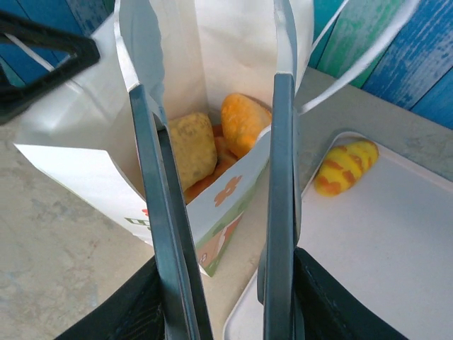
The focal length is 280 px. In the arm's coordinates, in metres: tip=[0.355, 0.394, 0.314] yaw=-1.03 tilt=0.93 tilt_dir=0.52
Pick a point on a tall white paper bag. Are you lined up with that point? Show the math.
Tall white paper bag: pixel (71, 152)
Where the gripper would land if lowered vertically: (227, 291)
Offset right in the image ≈ -0.088 m
Offset up in the image ≈ 0.062 m
Image right, in the arm's axes = (cos(yaw), sin(yaw)) = (cos(-1.03), sin(-1.03)) = (0.515, -0.857)
Image up, in the arm's axes = (-sin(yaw), cos(yaw)) = (0.857, 0.515)
Move = offset right × image right + offset up × image up = -0.088 × (0.515, -0.857) + 0.062 × (0.857, 0.515) = (0.008, 0.107) m
Target = tip + move = (0.355, 0.394) + (0.008, 0.107) = (0.363, 0.501) m
Distance to move = √(0.008² + 0.107²) = 0.107 m
Lined up (within 0.02 m)? 0.107 ≥ 0.02, so no
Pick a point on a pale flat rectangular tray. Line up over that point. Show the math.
Pale flat rectangular tray: pixel (396, 269)
Where the gripper would land if lowered vertically: (227, 291)
Offset right in the image ≈ 0.234 m
Offset up in the image ≈ 0.027 m
Image right, in the arm's axes = (cos(yaw), sin(yaw)) = (cos(-1.03), sin(-1.03)) = (0.515, -0.857)
Image up, in the arm's axes = (-sin(yaw), cos(yaw)) = (0.857, 0.515)
Move = offset right × image right + offset up × image up = 0.234 × (0.515, -0.857) + 0.027 × (0.857, 0.515) = (0.144, -0.187) m
Target = tip + move = (0.355, 0.394) + (0.144, -0.187) = (0.499, 0.207) m
Distance to move = √(0.144² + (-0.187)²) = 0.236 m
Lined up already (within 0.02 m)? 0.236 ≥ 0.02, so no
